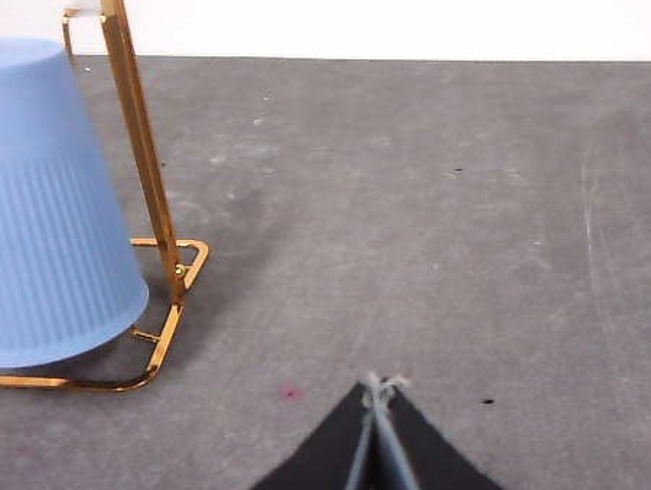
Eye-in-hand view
nearer to lens (the surface at x=414, y=411 / the surface at x=416, y=354) ... surface at x=414, y=411
the surface at x=494, y=338 depth (inches) ... 13
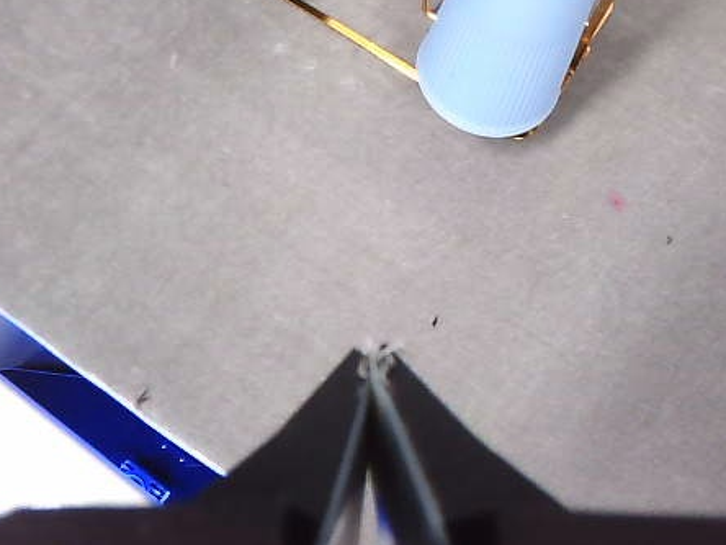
nearer to lens (the surface at x=298, y=524 / the surface at x=5, y=33) ... surface at x=298, y=524
the surface at x=514, y=254 depth (inches) ... 17
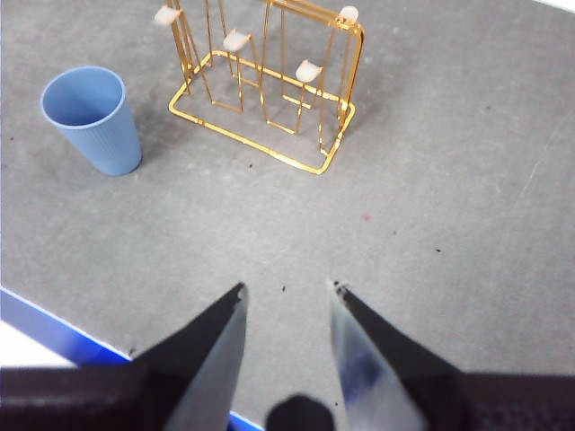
nearer to lens (the surface at x=395, y=356 / the surface at x=339, y=239) ... surface at x=395, y=356
the surface at x=490, y=329 depth (inches) ... 17
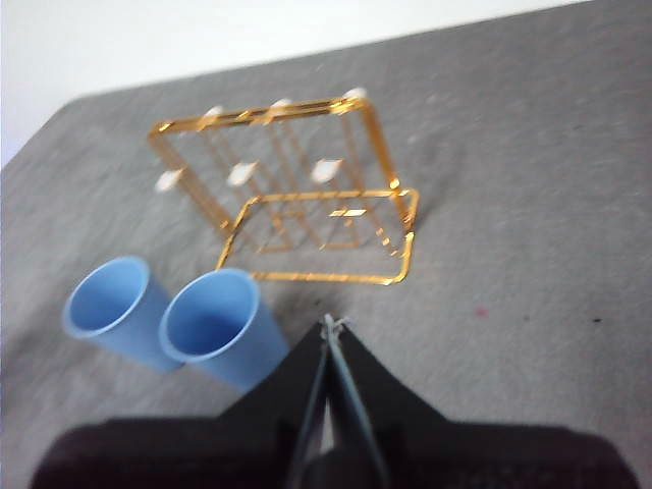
nearer to lens (the surface at x=399, y=147 / the surface at x=594, y=229) ... surface at x=594, y=229
the surface at x=518, y=245 depth (inches) ... 17
